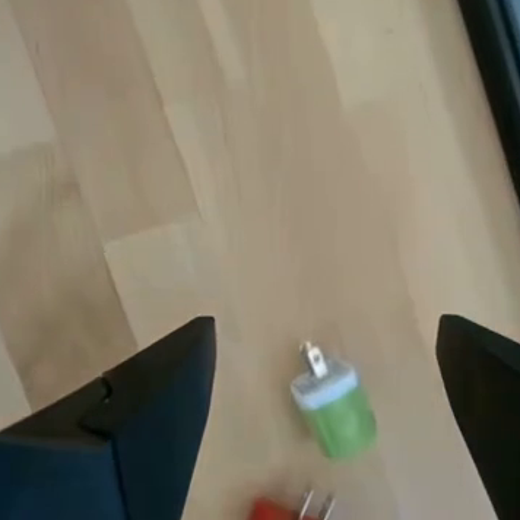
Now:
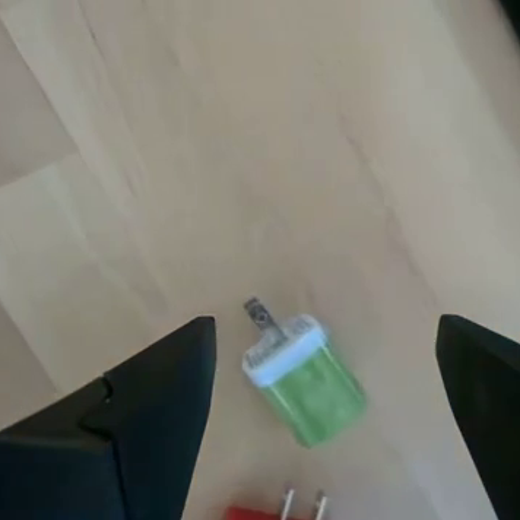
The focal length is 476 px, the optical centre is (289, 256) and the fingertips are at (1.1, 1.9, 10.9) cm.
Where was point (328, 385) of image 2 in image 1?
[353, 415]
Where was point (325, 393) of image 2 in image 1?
[349, 421]
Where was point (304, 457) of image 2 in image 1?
[326, 468]
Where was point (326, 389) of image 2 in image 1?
[351, 418]
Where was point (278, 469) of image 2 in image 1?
[301, 475]
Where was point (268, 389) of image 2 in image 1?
[310, 412]
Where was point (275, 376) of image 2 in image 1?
[318, 403]
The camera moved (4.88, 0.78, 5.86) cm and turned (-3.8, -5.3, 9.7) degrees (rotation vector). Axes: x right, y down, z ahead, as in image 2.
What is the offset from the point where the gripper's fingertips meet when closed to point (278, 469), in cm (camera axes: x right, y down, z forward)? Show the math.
In image 1: (301, 475)
Lens distortion: small
Without the rotation = (301, 475) rotated by (3.8, 5.3, -9.7) degrees = (378, 431)
Parallax in x = 378 − 278 = 100 px
Pixels from centre = 378 − 289 = 89 px
Depth = (focal length × move right − pixels from centre × move ahead) / parallax = (476 × 4.88 − 89 × 5.86) / 100 = (2322.88 − 521.54) / 100 = 1801.34 / 100 = 18.0 cm
Right of the camera = (x − centre x) × depth / focal length = (278 − 289) × 18.0 / 476 = -0.4 cm
Down from the camera = (y − centre y) × depth / focal length = (469 − 256) × 18.0 / 476 = 8.1 cm
Offset = (right, down, depth) − fingertips = (-0.4, 8.1, 18.0) − (1.1, 1.9, 10.9) = (-1.5, 6.2, 7.1) cm
Would closing now pinch that exact spot? no
